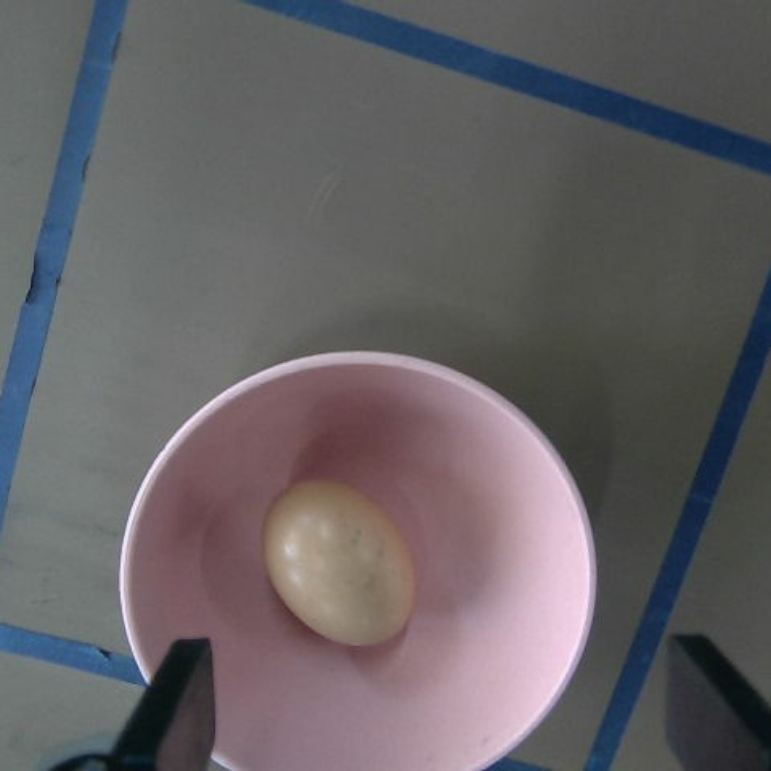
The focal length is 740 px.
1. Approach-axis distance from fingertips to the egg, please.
0.078 m
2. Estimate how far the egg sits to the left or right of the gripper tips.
0.025 m to the left
